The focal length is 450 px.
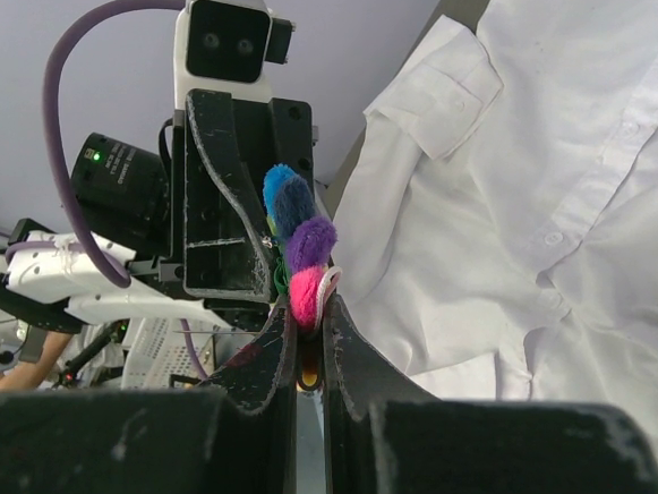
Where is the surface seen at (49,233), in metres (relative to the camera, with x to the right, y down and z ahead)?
(-0.276, -0.013, 0.432)

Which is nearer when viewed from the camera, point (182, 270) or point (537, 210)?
point (182, 270)

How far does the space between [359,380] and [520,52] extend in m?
0.406

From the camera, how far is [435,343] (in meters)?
0.363

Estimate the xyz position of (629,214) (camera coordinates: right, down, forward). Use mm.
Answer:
(160, -17, 235)

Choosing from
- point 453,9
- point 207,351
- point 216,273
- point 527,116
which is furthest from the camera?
point 207,351

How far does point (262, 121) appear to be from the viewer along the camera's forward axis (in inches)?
9.08

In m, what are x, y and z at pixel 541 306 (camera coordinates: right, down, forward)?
(0.141, 0.039, 0.294)

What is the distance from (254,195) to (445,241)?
0.258 metres

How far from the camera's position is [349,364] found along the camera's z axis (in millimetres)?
89

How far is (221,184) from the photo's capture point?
0.186 m

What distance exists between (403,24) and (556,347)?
521 mm

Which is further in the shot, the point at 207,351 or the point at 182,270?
the point at 207,351

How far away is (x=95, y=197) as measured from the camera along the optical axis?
0.870 feet

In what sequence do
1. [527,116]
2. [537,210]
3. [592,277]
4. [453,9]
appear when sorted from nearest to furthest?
1. [592,277]
2. [537,210]
3. [527,116]
4. [453,9]

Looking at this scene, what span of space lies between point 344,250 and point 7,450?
1.572 feet

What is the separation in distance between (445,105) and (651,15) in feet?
0.600

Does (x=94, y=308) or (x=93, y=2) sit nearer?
(x=94, y=308)

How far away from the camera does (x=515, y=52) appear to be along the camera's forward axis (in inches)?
15.67

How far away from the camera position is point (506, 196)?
0.329 meters

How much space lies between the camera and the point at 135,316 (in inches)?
18.15

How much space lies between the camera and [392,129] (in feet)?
1.735

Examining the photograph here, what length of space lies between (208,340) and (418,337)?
55.5 centimetres
